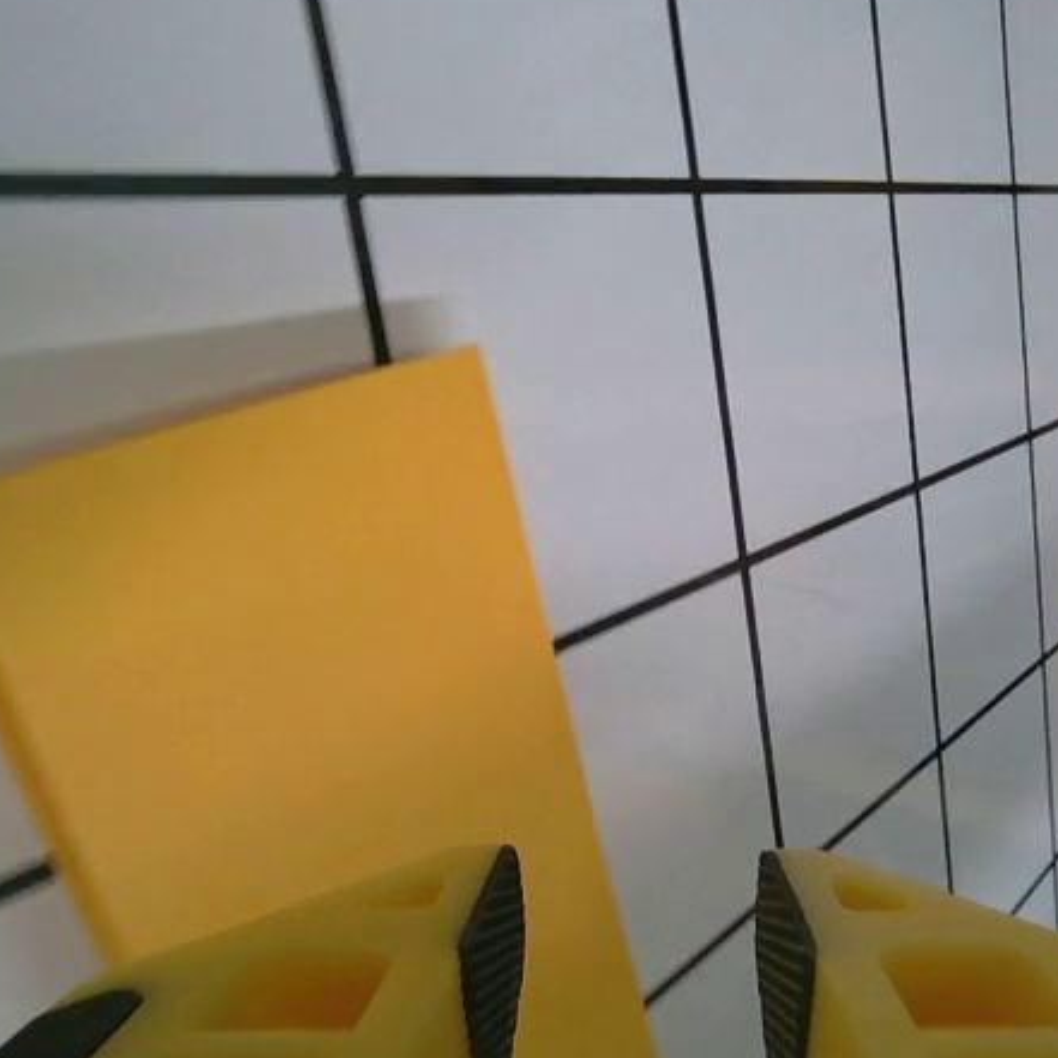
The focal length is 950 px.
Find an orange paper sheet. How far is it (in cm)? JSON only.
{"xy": [250, 629], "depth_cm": 15.5}
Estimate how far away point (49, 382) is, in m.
0.141
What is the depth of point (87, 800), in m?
0.139
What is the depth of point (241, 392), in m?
0.161
